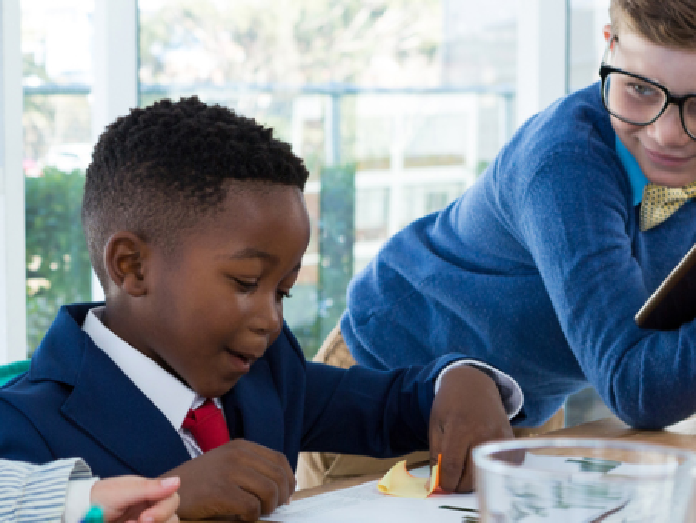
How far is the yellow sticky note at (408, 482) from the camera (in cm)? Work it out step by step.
Endpoints: (377, 486), (440, 474)
True span ≈ 4.2 cm
Span in pixels = √((440 − 377)² + (486 − 474)²) = 64 px
Focal length ≈ 2160 px
Depth = focal length × true span ÷ span in pixels = 2160 × 4.2 ÷ 64 = 141.8 cm
